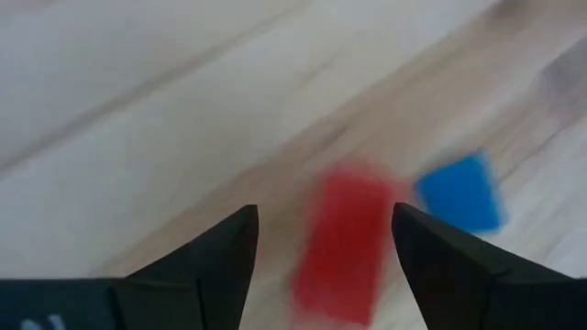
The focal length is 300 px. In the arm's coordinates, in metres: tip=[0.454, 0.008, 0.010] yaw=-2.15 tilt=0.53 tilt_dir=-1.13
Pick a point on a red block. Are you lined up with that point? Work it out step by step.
Red block: at (342, 243)
Where the gripper would land: (312, 215)
Error right in the image: about 0.013 m
Error up in the image: about -0.012 m
Image right, in the arm's axes = (cos(yaw), sin(yaw)) = (cos(-2.15), sin(-2.15)) = (-0.547, -0.837)
Image up, in the arm's axes = (-sin(yaw), cos(yaw)) = (0.837, -0.547)
Move = error right * image right + error up * image up = 0.013 * (-0.547, -0.837) + (-0.012) * (0.837, -0.547) = (-0.017, -0.004) m
New position = tip + move = (0.454, 0.008) + (-0.017, -0.004) = (0.437, 0.004) m
Distance to move = sqrt((-0.017)^2 + (-0.004)^2) = 0.017 m
Lined up (within 0.02 m)? 0.017 < 0.02, so yes
